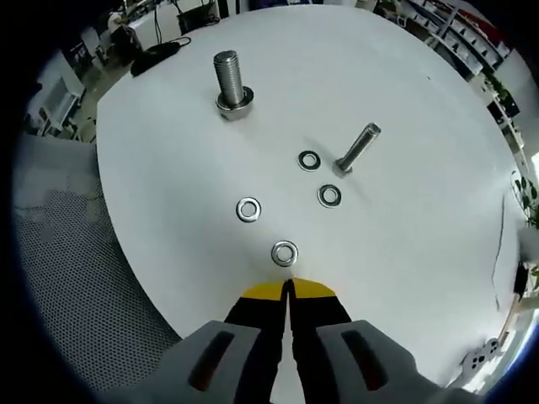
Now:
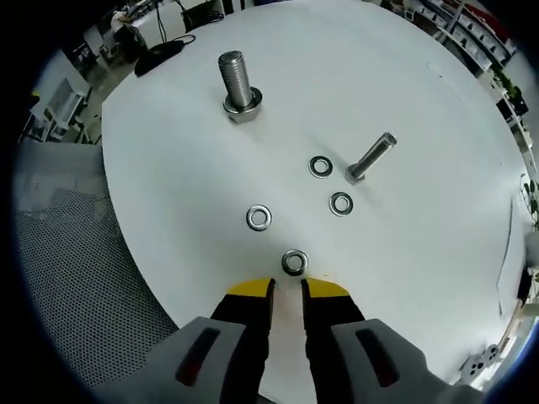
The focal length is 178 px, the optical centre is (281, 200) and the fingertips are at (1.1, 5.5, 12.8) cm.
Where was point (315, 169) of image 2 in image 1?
[304, 163]
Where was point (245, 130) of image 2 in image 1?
[236, 126]
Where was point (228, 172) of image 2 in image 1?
[219, 167]
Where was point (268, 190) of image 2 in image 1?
[257, 185]
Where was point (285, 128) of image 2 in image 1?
[275, 125]
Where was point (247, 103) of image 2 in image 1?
[239, 100]
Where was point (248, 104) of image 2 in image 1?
[239, 102]
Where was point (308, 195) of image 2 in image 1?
[297, 189]
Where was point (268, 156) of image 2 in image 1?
[258, 152]
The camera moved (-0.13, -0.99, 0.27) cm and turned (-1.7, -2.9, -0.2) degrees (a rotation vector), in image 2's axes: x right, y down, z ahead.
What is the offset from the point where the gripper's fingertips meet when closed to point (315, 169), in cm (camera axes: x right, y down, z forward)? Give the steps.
Same point in image 1: (304, 163)
Lens distortion: small
Without the rotation = (304, 163) rotated by (1.7, 2.9, 0.2) degrees = (314, 157)
Shift in y = 157 - 169 = -12 px
Pixels from centre = 157 - 200 = -43 px
Depth = (focal length * move down - pixels from centre * move ahead) / shift = (178 * (-0.99) - (-43) * 0.27) / (-12) = (-176.22 - (-11.61)) / (-12) = -164.61 / (-12) = 13.7 cm
Right of the camera = (x - centre x) * depth / focal length = (315 - 281) * 13.7 / 178 = 2.6 cm
Down from the camera = (y - centre y) * depth / focal length = (169 - 200) * 13.7 / 178 = -2.4 cm
From the fingertips = (right, down, depth) - fingertips = (2.6, -2.4, 13.7) - (1.1, 5.5, 12.8) = (1.5, -7.9, 0.9) cm
Between the fingers? no
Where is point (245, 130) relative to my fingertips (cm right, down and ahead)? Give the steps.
Same point in image 1: (236, 126)
Lens distortion: small
Without the rotation = (236, 126) rotated by (1.7, 2.9, 0.2) degrees = (245, 120)
Shift in y = 120 - 130 = -10 px
Pixels from centre = 120 - 200 = -80 px
Depth = (focal length * move down - pixels from centre * move ahead) / shift = (178 * (-0.99) - (-80) * 0.27) / (-10) = (-176.22 - (-21.6)) / (-10) = -154.62 / (-10) = 15.5 cm
Right of the camera ≈ -3.3 cm
Down from the camera ≈ -6.6 cm
From the fingertips = (right, down, depth) - fingertips = (-3.3, -6.6, 15.5) - (1.1, 5.5, 12.8) = (-4.4, -12.1, 2.7) cm
Between the fingers? no
